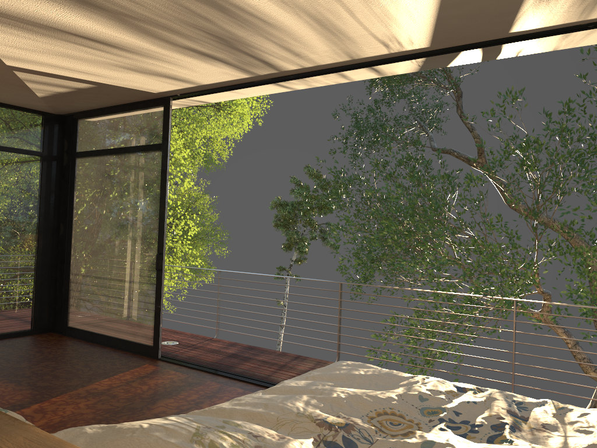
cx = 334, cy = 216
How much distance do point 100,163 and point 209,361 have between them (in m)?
2.43

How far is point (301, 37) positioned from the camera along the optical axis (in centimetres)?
293

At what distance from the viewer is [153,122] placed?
5.04 metres

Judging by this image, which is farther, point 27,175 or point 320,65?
point 27,175

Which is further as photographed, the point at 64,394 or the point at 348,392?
the point at 64,394

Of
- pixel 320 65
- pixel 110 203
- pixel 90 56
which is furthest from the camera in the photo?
pixel 110 203

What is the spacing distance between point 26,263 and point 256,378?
124 inches

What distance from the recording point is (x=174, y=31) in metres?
2.67

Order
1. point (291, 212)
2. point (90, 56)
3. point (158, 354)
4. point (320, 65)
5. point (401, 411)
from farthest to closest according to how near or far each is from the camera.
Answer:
point (291, 212) → point (158, 354) → point (320, 65) → point (90, 56) → point (401, 411)

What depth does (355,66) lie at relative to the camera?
3.83 metres

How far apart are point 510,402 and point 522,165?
5.13 metres

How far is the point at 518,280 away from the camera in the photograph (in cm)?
772

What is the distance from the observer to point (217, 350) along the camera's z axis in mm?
5257

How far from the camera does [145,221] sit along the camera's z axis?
16.5 feet

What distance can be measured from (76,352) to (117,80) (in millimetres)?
2698

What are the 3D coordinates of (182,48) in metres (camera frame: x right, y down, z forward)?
(-0.89, -0.99, 3.04)

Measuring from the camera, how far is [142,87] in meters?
4.37

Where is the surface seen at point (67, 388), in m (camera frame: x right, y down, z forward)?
(-2.02, 1.30, 3.89)

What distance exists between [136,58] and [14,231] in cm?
338

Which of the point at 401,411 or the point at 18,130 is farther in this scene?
the point at 18,130

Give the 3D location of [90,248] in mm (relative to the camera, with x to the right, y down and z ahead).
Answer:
(-2618, 342, 5531)

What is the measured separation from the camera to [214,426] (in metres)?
1.51

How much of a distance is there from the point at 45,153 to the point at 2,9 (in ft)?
13.3
